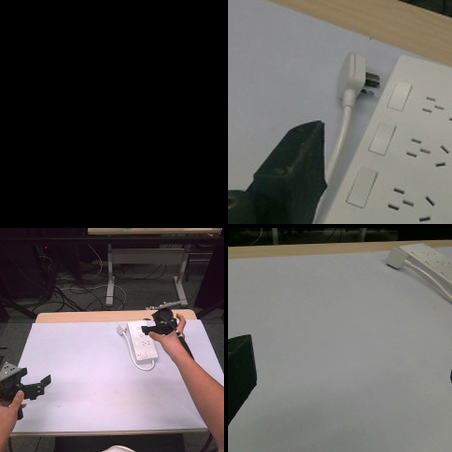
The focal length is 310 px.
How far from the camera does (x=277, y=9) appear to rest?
0.392m

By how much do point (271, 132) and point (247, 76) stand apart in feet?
0.253

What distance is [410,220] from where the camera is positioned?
207 mm

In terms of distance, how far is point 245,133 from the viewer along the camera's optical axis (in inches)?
11.52

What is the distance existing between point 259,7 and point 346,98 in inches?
7.68

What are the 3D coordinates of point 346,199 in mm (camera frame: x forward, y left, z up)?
(222, -5, -63)

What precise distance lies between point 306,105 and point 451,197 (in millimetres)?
160

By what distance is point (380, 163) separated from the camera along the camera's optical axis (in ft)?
0.768

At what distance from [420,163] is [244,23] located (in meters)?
0.269

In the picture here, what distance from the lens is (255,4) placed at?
400mm

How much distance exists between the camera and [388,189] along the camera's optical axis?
22.2 cm

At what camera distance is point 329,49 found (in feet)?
1.130

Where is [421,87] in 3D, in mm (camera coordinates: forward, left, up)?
(271, -73, 22)

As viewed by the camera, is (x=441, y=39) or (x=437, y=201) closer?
(x=437, y=201)

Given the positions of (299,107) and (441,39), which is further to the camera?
(441,39)

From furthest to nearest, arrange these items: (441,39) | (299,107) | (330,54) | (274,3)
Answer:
(274,3), (441,39), (330,54), (299,107)

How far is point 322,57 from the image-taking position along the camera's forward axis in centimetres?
33.8

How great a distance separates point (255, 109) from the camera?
1.009 feet

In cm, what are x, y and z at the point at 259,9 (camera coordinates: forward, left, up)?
(39.4, 9.6, 12.5)

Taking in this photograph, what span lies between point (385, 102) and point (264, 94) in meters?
0.126

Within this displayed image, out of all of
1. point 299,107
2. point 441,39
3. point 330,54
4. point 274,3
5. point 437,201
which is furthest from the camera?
point 274,3

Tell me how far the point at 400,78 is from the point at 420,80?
18 mm

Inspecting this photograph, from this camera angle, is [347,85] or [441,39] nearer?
[347,85]
